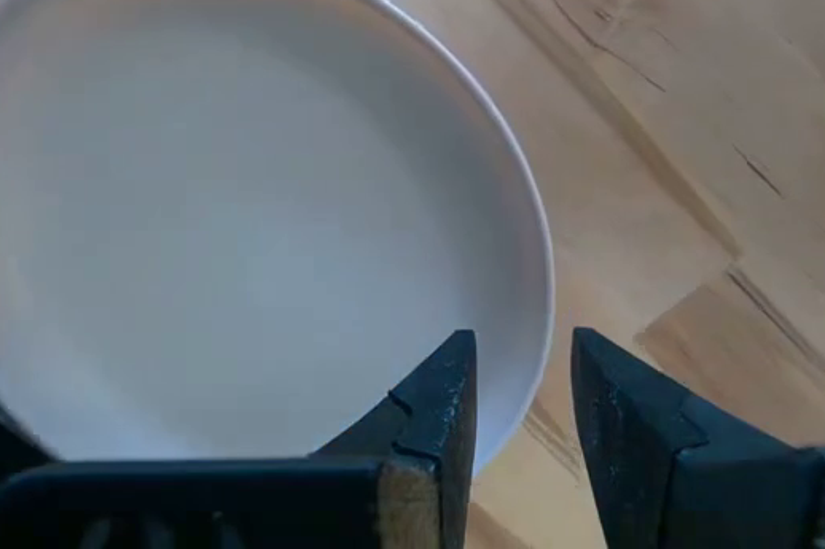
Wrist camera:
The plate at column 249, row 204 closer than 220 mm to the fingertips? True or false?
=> true
